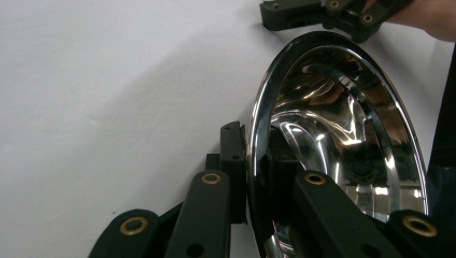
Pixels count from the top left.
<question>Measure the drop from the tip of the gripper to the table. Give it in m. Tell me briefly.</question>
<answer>I'd estimate 0.030 m.</answer>
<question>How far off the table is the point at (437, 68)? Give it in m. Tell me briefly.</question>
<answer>It's 0.000 m up.</answer>
